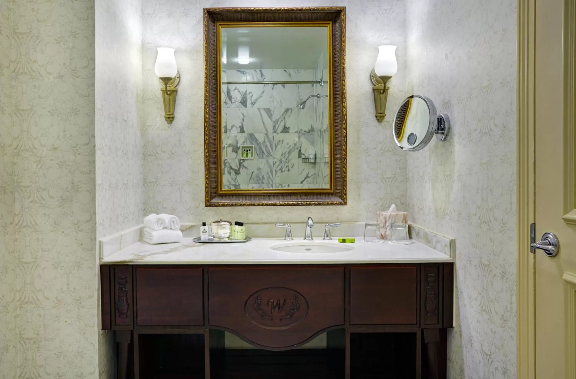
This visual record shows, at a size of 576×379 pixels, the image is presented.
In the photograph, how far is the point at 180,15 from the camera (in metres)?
2.25

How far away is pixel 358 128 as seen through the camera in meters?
2.27

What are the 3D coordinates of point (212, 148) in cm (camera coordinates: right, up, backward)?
(-42, 23, -224)

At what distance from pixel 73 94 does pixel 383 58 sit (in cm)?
154

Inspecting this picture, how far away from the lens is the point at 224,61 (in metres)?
2.25

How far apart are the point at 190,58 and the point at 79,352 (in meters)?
1.58

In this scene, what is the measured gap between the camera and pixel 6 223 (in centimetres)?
168

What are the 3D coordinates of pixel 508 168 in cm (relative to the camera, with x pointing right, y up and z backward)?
(71, 7, -128)

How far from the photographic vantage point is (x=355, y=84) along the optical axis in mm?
2268

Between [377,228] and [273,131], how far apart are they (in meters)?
0.79

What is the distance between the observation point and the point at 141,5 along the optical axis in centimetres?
223

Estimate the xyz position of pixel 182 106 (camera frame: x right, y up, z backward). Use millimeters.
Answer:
(-599, 468, -2252)

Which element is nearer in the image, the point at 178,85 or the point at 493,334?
the point at 493,334

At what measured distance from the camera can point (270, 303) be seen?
171cm

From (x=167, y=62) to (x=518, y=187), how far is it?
178 centimetres

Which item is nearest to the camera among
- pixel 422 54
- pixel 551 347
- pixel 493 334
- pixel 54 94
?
pixel 551 347

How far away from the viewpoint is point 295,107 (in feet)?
7.35

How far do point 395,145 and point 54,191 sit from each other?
5.67 feet

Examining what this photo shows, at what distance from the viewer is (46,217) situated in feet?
5.55

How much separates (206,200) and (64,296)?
0.84 m

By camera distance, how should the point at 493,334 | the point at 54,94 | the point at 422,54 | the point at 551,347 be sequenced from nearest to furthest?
the point at 551,347, the point at 493,334, the point at 54,94, the point at 422,54

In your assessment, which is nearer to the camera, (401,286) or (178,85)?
(401,286)
